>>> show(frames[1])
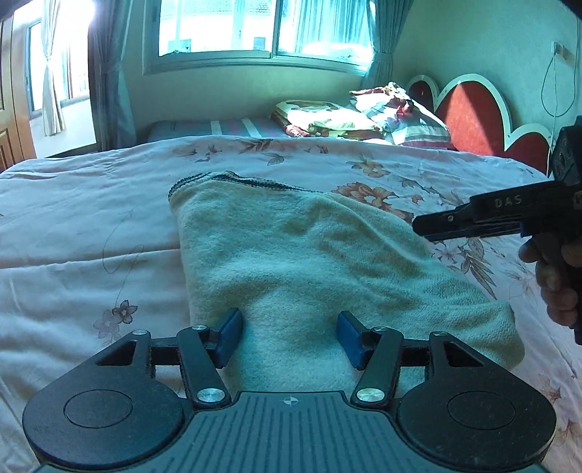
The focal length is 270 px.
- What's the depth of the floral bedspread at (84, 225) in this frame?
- 29 cm
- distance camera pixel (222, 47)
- 147 cm
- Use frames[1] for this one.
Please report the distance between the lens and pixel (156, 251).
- 27 cm
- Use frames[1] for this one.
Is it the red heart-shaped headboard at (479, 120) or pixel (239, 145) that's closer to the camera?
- Pixel (239, 145)
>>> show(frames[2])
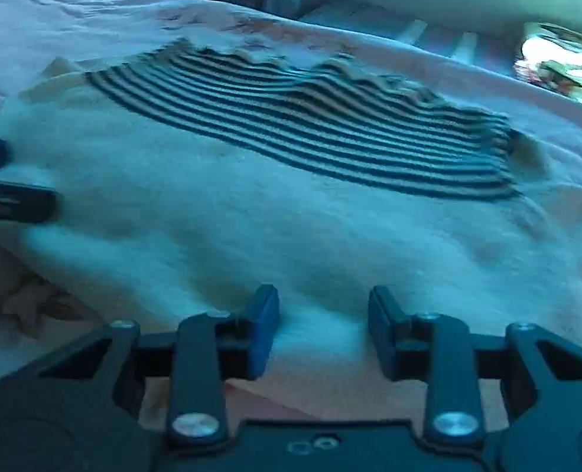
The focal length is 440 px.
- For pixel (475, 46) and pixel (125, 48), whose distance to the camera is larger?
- Pixel (475, 46)
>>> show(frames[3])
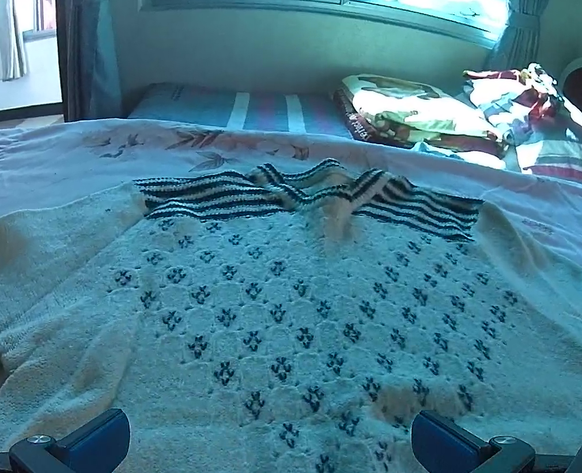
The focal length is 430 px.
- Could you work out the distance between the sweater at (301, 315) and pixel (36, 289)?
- 18 cm
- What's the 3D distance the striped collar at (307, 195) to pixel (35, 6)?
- 369 cm
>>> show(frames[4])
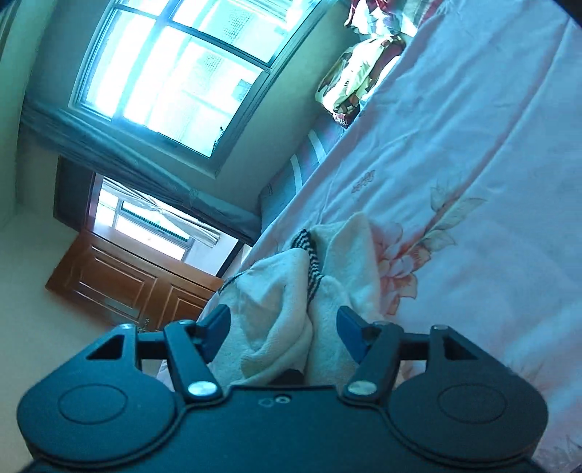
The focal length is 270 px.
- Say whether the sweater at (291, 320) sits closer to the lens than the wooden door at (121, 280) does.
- Yep
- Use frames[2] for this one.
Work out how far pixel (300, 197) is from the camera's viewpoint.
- 21 cm
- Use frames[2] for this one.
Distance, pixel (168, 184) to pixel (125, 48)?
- 28 cm
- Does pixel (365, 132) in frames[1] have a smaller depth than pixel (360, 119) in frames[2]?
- Nope
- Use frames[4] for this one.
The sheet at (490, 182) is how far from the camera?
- 15 cm
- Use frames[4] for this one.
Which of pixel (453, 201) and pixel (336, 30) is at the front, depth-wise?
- Pixel (453, 201)
